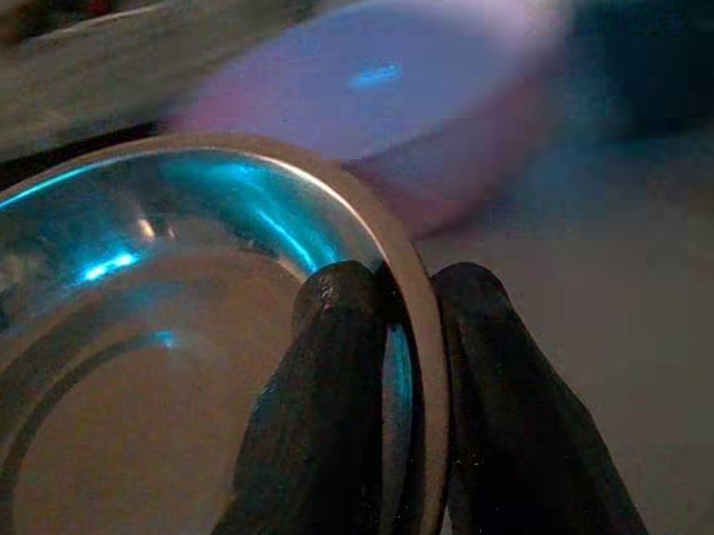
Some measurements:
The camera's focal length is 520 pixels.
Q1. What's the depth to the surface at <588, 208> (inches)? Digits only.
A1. 7

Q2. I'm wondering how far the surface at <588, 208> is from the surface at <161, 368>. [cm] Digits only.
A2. 14

